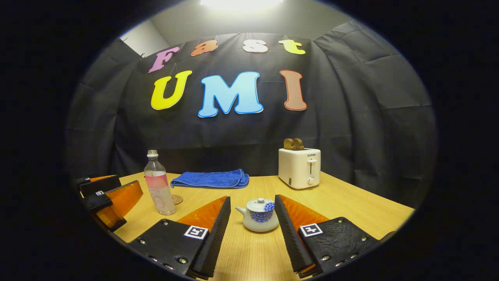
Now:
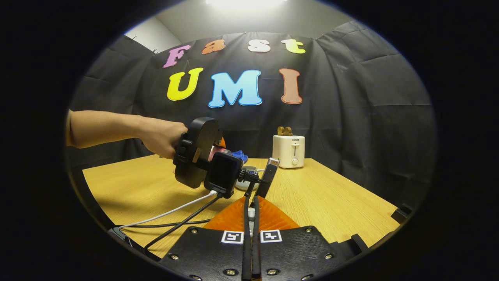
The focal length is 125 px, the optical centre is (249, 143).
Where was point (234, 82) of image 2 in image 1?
[229, 86]
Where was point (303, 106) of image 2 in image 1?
[308, 112]
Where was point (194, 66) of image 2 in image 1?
[182, 69]
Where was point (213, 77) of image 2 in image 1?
[203, 81]
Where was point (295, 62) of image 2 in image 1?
[296, 63]
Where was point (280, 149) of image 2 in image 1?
[291, 167]
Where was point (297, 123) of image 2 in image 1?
[303, 132]
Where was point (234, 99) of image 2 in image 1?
[229, 107]
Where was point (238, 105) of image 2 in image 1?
[234, 114]
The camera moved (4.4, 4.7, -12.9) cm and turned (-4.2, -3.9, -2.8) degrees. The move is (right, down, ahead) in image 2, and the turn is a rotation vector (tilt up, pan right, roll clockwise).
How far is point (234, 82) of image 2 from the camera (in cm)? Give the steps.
In image 1: (229, 86)
Lens distortion: too large to triangulate
Depth by eye: about 73.9 cm
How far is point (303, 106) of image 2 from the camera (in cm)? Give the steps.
In image 1: (308, 112)
Lens distortion: too large to triangulate
Depth by eye: about 74.0 cm
